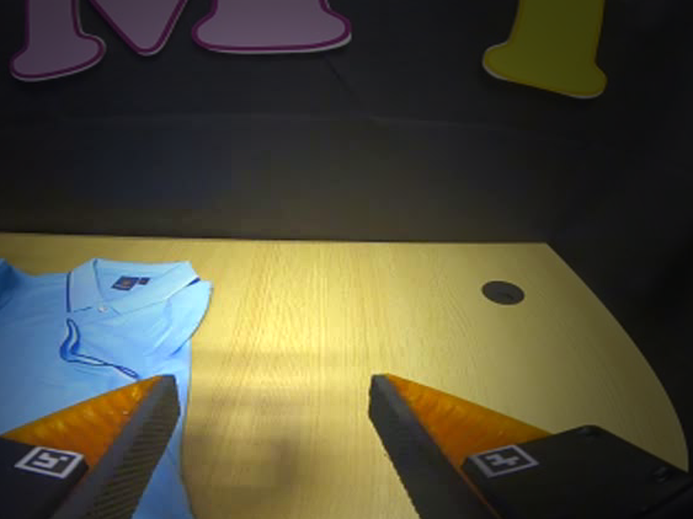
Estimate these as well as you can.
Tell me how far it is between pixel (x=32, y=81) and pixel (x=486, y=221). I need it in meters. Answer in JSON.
{"estimate_m": 0.66}
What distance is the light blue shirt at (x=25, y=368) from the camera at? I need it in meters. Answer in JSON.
{"estimate_m": 0.25}
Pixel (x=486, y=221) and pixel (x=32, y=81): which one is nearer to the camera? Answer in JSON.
{"estimate": "pixel (x=32, y=81)"}
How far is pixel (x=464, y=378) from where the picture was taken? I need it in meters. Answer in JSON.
{"estimate_m": 0.33}
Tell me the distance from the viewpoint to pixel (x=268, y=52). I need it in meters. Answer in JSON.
{"estimate_m": 0.31}
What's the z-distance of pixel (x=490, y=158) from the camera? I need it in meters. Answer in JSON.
{"estimate_m": 0.45}
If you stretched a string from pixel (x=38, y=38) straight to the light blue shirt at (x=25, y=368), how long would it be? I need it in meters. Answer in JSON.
{"estimate_m": 0.42}
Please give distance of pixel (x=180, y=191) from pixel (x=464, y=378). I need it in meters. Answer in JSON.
{"estimate_m": 0.43}
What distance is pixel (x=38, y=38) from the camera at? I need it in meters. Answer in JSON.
{"estimate_m": 0.22}
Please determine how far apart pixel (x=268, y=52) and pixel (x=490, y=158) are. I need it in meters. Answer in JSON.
{"estimate_m": 0.31}
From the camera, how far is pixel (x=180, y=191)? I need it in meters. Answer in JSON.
{"estimate_m": 0.45}
